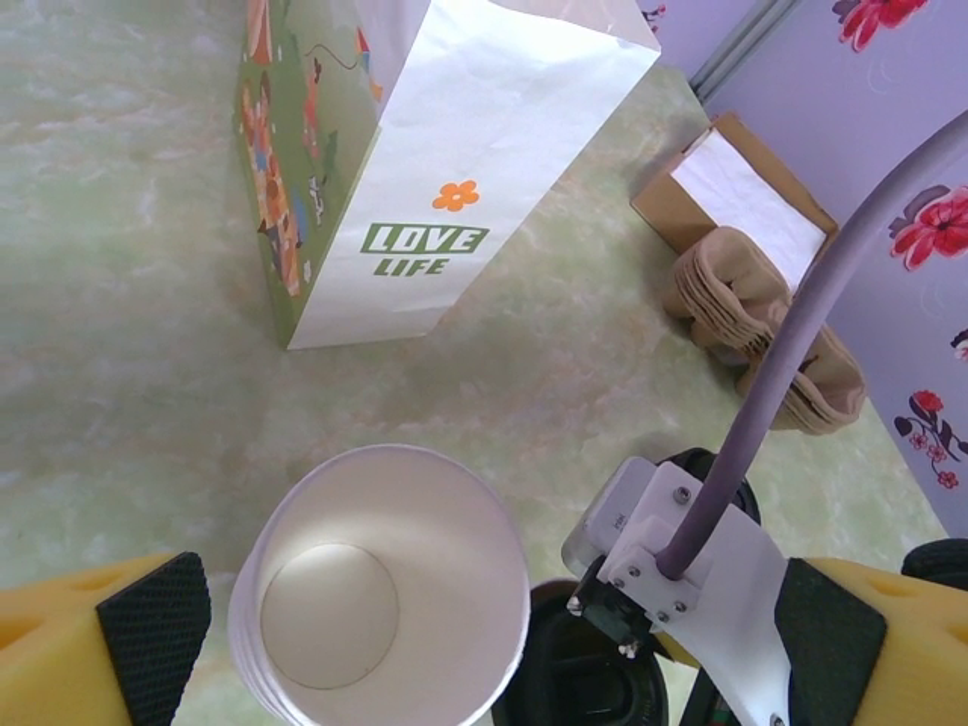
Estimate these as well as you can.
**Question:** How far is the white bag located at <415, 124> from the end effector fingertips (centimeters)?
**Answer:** The distance separating the white bag located at <415, 124> from the fingertips is 20.7 cm.

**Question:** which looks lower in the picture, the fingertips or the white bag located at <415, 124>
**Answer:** The fingertips are lower in the picture.

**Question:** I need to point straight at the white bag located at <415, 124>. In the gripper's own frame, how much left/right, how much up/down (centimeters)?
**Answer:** The alignment correction needed for the white bag located at <415, 124> in the end effector's frame is 3.4 cm left and 3.8 cm up.

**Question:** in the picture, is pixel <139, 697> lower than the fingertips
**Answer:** Yes.

